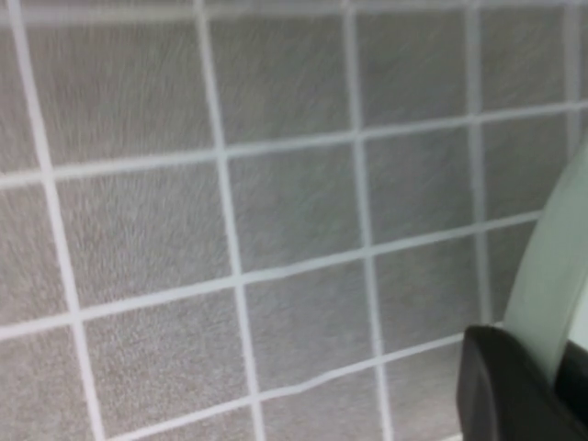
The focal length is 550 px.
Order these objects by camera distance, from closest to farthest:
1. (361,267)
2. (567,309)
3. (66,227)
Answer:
(567,309) < (66,227) < (361,267)

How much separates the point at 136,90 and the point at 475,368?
0.432ft

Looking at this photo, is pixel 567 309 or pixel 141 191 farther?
pixel 141 191

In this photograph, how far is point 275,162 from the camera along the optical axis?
0.20 m

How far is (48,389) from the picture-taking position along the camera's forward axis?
176mm

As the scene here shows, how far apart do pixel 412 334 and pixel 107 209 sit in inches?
4.92

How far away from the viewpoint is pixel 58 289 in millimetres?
174

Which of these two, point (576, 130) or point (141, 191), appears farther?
point (576, 130)

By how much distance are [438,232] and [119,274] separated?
12.3cm

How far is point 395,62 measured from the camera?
0.21 m

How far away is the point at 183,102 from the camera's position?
18.3 centimetres

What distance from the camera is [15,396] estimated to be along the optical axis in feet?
0.57

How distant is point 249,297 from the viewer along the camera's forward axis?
19.7 cm

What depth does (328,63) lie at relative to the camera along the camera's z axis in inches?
7.87

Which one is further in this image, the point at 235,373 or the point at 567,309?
the point at 235,373

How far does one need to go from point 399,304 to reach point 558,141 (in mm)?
101

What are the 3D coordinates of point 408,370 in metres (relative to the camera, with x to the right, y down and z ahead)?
(0.047, 0.057, 0.222)

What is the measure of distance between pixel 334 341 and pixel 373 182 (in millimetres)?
62

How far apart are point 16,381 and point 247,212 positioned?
0.294 feet

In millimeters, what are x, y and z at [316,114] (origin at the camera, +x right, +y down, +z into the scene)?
(9, -41, 200)

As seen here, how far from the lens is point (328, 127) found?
0.664 ft

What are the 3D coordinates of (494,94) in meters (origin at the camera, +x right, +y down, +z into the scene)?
(0.083, -0.054, 0.227)

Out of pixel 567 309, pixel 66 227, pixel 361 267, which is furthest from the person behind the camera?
pixel 361 267
